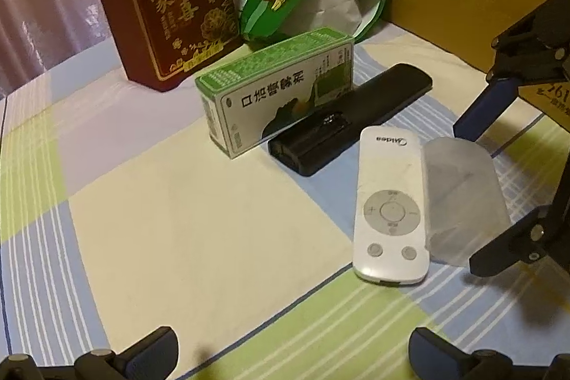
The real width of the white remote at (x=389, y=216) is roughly 3.7 centimetres.
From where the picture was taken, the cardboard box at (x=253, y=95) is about 22.2 centimetres away.
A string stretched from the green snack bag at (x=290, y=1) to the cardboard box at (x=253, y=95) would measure 12.4 centimetres.
